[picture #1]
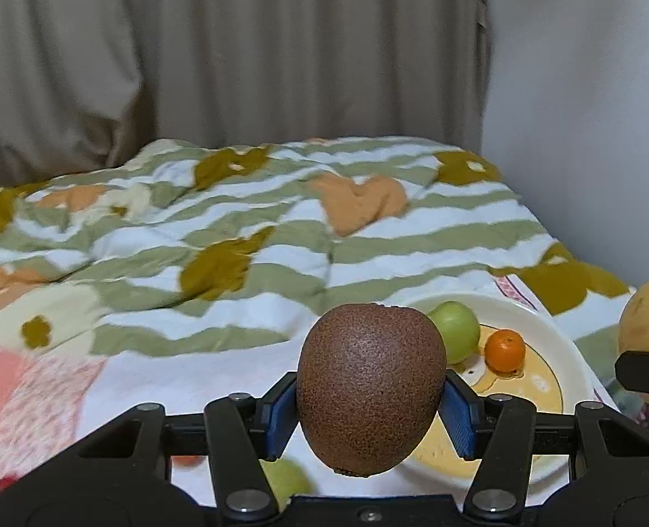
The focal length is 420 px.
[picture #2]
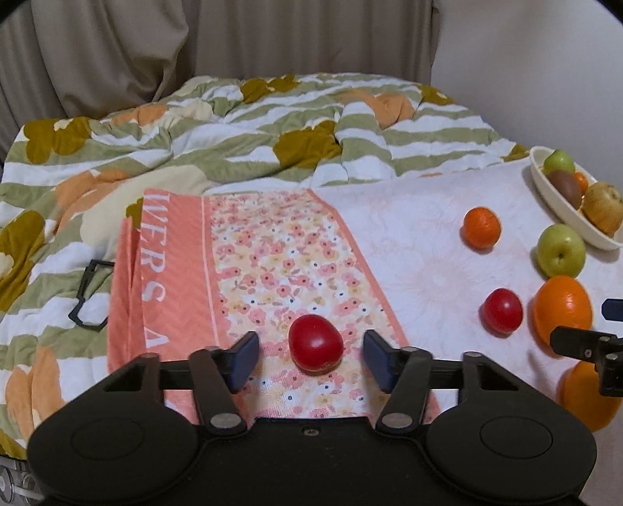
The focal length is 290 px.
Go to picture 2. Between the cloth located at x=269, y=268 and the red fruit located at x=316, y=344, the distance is 7.7 cm.
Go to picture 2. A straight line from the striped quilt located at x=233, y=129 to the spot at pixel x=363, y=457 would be 74.3 cm long.
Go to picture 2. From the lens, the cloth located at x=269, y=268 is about 21.1 cm away.
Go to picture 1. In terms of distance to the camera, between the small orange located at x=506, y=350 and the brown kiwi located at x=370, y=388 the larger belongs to the small orange.
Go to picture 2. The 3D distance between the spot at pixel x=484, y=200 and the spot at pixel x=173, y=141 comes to 71.4 cm.
